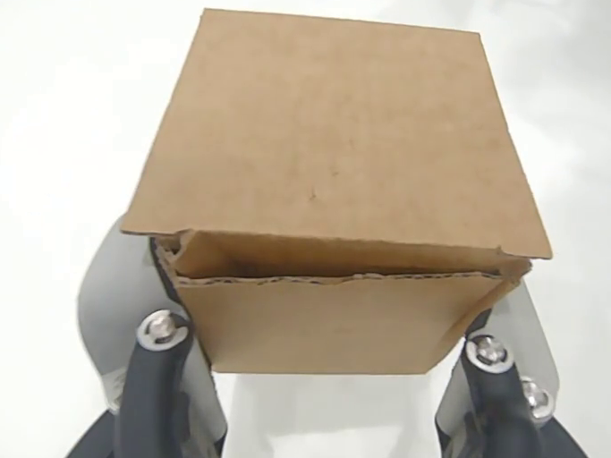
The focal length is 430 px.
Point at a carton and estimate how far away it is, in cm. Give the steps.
Pixel: (335, 197)
Opposite edges: (137, 184), (538, 213)
Span in the image = sqrt((538 - 137)^2 + (213 - 184)^2) = 402 px
Actual span ≈ 8.0 cm
Depth = focal length * actual span / span in the image = 430 * 8.0 / 402 = 8.6 cm
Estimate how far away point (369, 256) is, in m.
0.083
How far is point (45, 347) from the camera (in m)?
0.219
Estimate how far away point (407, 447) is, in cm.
19.8
